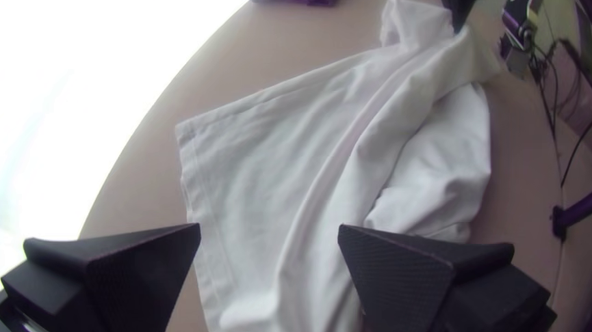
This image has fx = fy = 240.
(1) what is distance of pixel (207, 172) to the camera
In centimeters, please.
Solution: ~28.7 cm.
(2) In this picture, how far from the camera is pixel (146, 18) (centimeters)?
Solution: ~40.4 cm.
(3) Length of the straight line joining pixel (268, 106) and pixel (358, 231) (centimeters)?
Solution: ~26.1 cm.
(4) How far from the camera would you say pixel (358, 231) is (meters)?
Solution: ~0.093 m.
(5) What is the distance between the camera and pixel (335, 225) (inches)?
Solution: ~8.9 in.
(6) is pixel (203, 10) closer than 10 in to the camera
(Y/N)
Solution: N.
